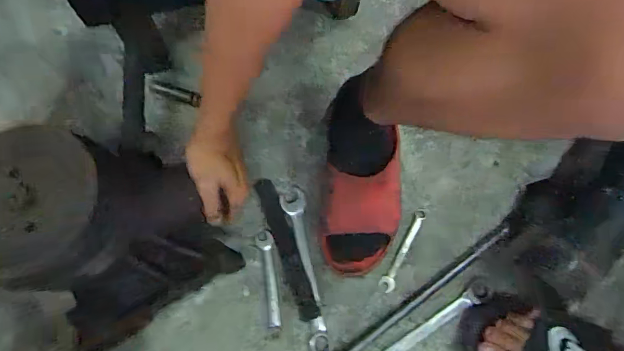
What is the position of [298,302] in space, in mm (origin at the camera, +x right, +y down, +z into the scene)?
(-17, 174, 559)

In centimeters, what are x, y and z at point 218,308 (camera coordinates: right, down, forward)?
(-12.5, 17.9, 55.7)

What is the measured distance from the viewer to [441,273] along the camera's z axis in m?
0.569

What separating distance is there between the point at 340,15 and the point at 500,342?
53.9 cm

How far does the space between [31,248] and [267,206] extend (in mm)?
276

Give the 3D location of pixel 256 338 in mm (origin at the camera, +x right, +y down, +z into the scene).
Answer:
(-73, 218, 552)

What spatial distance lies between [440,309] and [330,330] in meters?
0.153

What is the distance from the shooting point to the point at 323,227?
58.0 centimetres

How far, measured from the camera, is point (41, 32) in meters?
0.726

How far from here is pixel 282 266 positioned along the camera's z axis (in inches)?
22.56

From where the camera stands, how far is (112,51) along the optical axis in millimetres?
653

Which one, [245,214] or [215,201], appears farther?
[245,214]

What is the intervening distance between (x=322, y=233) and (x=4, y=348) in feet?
1.434

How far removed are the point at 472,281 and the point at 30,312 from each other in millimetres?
591

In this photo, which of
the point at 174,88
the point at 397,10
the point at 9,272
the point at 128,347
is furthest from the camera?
the point at 397,10

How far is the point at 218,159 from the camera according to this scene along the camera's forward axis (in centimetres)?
46.0

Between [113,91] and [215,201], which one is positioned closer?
[215,201]

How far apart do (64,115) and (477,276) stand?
0.647 meters

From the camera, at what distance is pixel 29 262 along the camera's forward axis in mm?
444

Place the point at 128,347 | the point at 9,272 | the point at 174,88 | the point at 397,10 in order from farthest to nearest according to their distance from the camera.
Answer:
the point at 397,10 > the point at 174,88 > the point at 128,347 > the point at 9,272

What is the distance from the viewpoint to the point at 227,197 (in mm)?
488

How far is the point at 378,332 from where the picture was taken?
0.548 metres

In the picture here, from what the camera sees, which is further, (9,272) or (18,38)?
(18,38)
